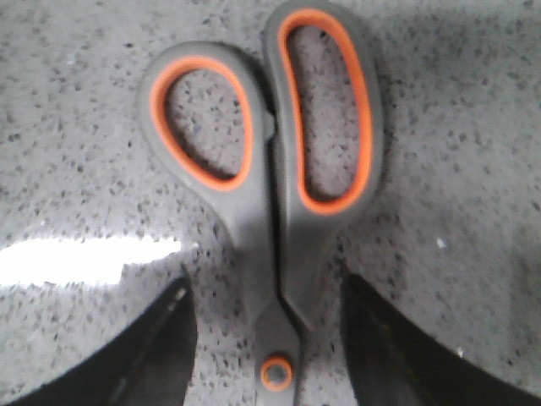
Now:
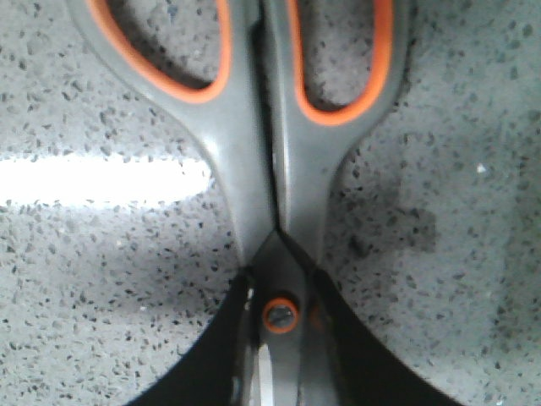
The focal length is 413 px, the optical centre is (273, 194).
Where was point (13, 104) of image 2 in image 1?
[69, 198]
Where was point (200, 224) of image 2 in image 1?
[214, 294]
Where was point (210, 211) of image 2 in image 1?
[223, 282]
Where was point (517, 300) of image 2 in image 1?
[486, 358]
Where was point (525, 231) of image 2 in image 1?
[485, 296]
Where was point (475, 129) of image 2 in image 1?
[431, 211]
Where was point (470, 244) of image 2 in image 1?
[440, 309]
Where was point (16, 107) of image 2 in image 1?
[72, 201]
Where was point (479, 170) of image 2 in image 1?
[439, 244]
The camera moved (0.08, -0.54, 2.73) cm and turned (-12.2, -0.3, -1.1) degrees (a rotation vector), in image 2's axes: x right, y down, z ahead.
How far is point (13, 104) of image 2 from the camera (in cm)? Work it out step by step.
Match in image 1: (69, 198)
Lens distortion: small
Corrected for the turn = (69, 198) rotated by (12.2, 0.3, 1.1) degrees = (68, 105)
Shift in x = 68 - 13 = 55 px
Pixels from centre = 68 - 273 = -205 px
Depth = (focal length * move right - pixels from centre * move ahead) / shift = (413 * 0.08 - (-205) * 2.73) / 55 = (33.04 - (-559.65)) / 55 = 592.69 / 55 = 10.8 cm
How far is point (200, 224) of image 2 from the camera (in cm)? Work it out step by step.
Match in image 1: (214, 294)
Lens distortion: small
Corrected for the turn = (214, 294) rotated by (12.2, 0.3, 1.1) degrees = (217, 203)
Shift in y = 203 - 224 = -21 px
Pixels from centre = 203 - 194 = 9 px
Depth = (focal length * move down - pixels from centre * move ahead) / shift = (413 * (-0.54) - 9 * 2.73) / (-21) = (-223.02 - 24.57) / (-21) = -247.59 / (-21) = 11.8 cm
